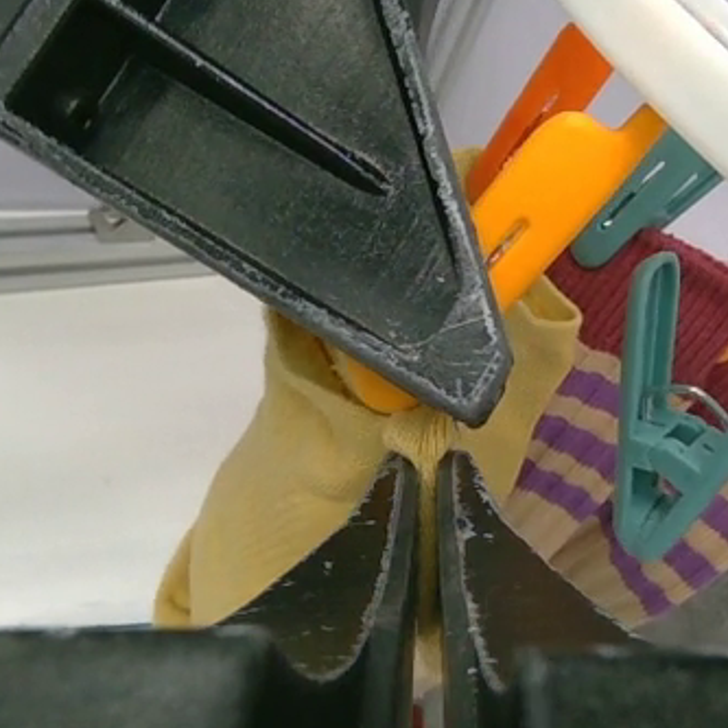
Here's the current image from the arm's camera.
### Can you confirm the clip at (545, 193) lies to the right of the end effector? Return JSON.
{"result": true}

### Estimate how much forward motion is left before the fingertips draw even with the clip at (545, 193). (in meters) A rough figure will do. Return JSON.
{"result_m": 0.04}

